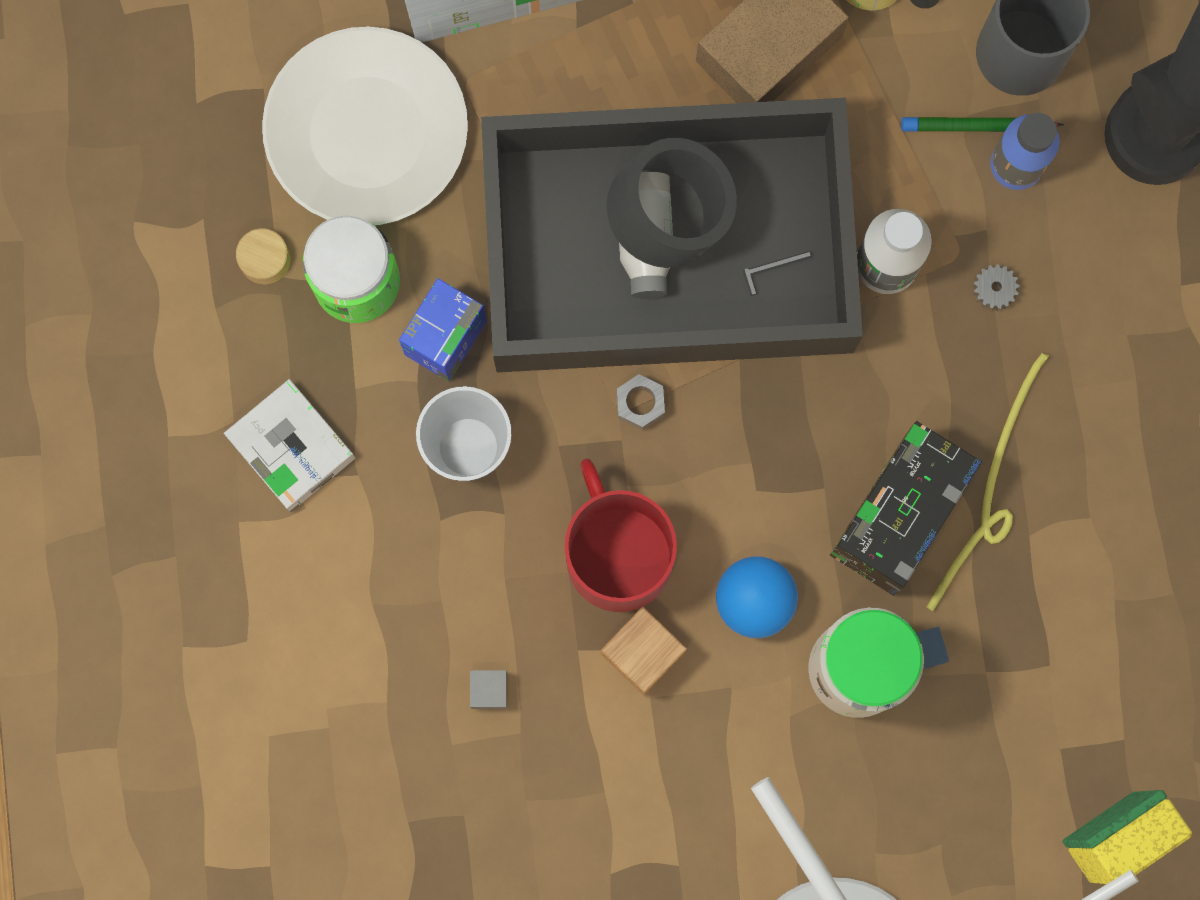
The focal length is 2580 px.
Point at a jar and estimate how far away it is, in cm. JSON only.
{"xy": [866, 663], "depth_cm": 198.7}
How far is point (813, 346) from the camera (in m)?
2.123
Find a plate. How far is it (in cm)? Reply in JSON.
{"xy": [365, 125], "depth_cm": 219.1}
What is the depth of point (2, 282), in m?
2.175
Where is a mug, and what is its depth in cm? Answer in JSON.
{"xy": [618, 547], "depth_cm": 213.8}
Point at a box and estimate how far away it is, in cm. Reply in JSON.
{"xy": [905, 508], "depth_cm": 207.3}
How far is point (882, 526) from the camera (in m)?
2.071
